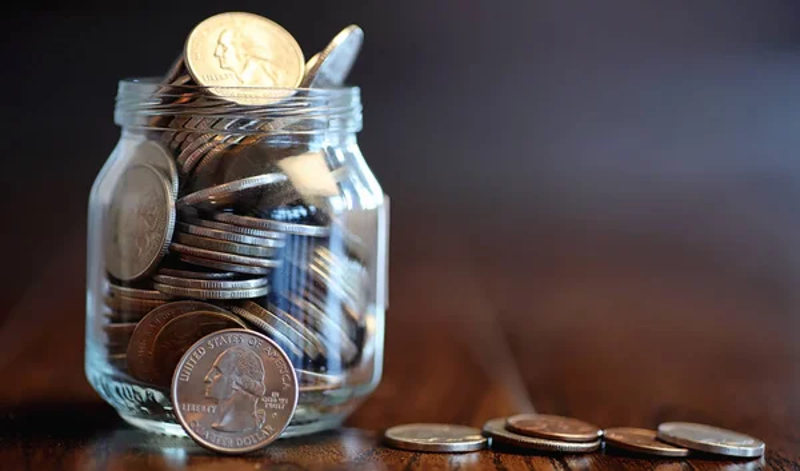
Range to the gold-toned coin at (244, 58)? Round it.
Approximately 0.34 m.
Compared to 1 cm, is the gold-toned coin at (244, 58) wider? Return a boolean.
True
